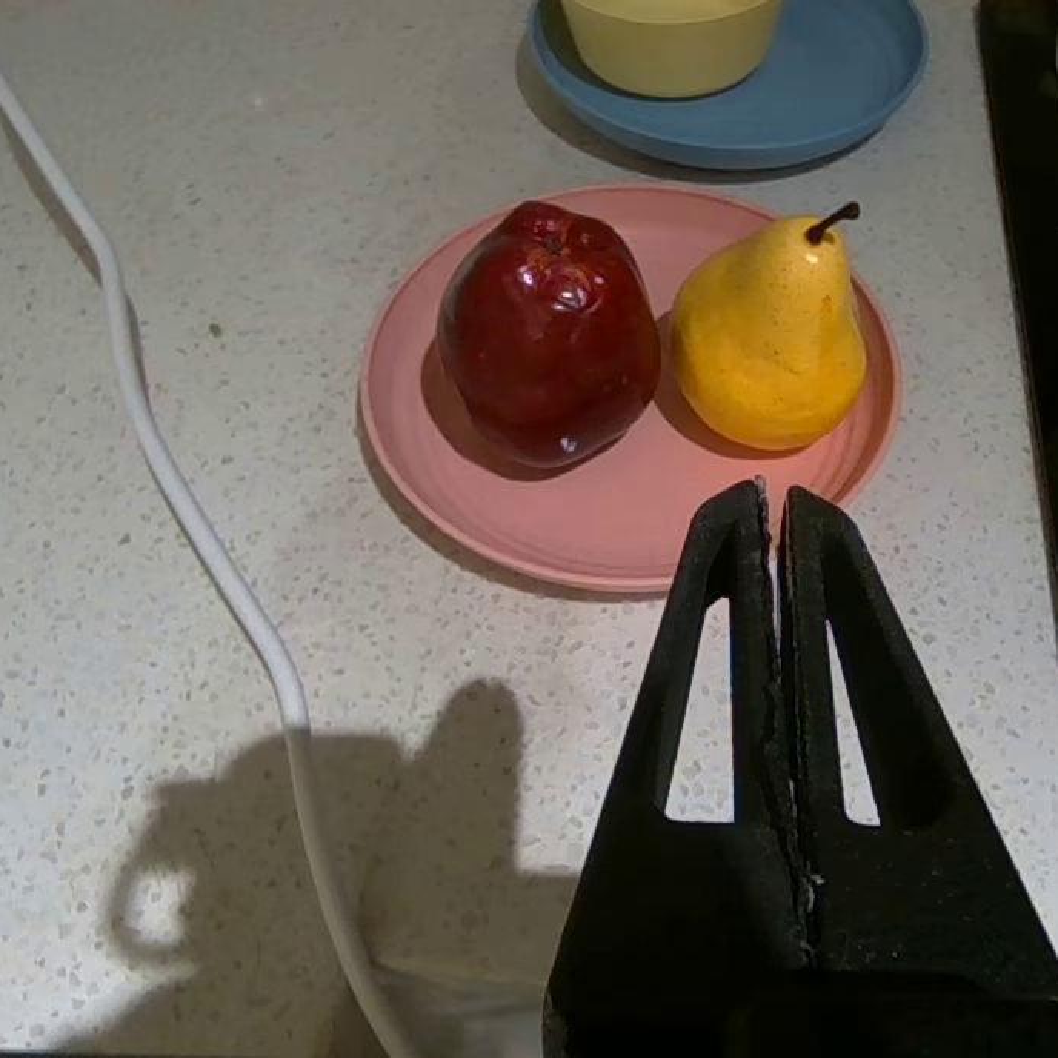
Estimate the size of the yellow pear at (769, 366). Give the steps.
Real size ≈ 7.8 cm
Edges: (762, 229), (774, 449)
Size in the image = √((774 − 762)² + (449 − 229)²) = 220 px
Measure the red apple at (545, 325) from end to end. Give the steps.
Real size ≈ 7.9 cm
Edges: (492, 231), (610, 442)
Size in the image = √((610 − 492)² + (442 − 231)²) = 242 px
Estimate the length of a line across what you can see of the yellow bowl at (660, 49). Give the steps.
Real size ≈ 9.3 cm
Edges: (577, 49), (768, 49)
Size in the image = 768 − 577 = 191 px
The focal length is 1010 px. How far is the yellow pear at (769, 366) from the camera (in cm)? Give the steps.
Distance = focal length × real size ÷ size in the image = 1010 × 7.8 ÷ 220 = 35.8 cm
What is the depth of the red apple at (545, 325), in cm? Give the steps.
Distance = focal length × real size ÷ size in the image = 1010 × 7.9 ÷ 242 = 33.0 cm
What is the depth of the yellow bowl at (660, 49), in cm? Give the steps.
Distance = focal length × real size ÷ size in the image = 1010 × 9.3 ÷ 191 = 49.2 cm
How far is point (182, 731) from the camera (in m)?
0.318
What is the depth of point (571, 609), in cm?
34.7
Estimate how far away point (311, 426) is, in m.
0.384
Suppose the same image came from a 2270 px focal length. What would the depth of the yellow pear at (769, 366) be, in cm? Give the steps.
Distance = focal length × real size ÷ size in the image = 2270 × 7.8 ÷ 220 = 80.5 cm
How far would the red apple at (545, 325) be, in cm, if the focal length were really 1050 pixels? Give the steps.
Distance = focal length × real size ÷ size in the image = 1050 × 7.9 ÷ 242 = 34.3 cm
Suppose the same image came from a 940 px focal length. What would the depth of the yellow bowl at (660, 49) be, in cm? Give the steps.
Distance = focal length × real size ÷ size in the image = 940 × 9.3 ÷ 191 = 45.8 cm
